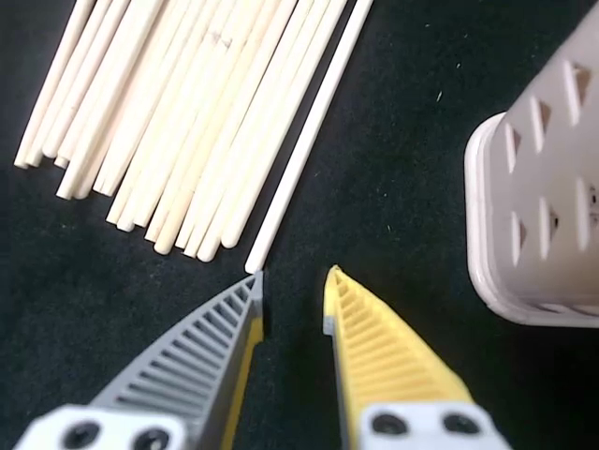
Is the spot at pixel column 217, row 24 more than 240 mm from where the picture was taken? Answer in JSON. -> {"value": false}
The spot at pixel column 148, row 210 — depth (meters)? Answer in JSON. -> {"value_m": 0.15}
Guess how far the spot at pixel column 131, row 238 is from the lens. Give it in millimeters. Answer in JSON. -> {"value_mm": 154}
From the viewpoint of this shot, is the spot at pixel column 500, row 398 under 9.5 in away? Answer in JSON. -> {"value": true}
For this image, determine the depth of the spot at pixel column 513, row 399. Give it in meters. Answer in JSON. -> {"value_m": 0.14}
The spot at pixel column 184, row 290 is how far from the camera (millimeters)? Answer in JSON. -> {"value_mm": 149}
